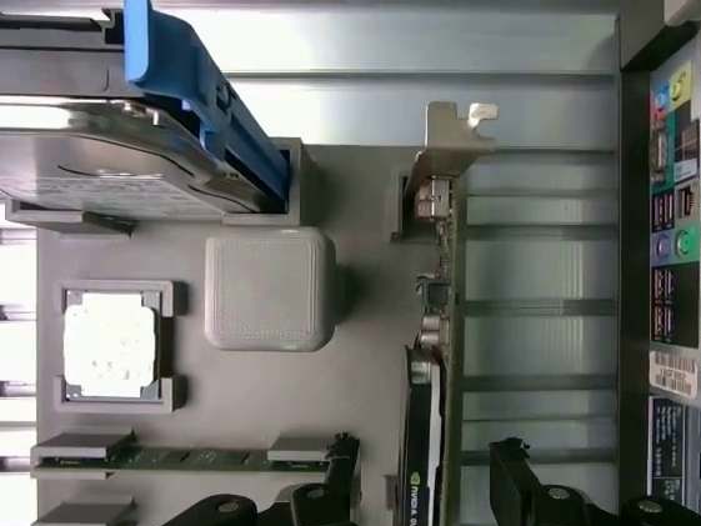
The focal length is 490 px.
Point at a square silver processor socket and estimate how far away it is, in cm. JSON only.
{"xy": [118, 321], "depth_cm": 23.6}
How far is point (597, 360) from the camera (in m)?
0.259
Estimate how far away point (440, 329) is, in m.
0.181
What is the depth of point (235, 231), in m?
0.113
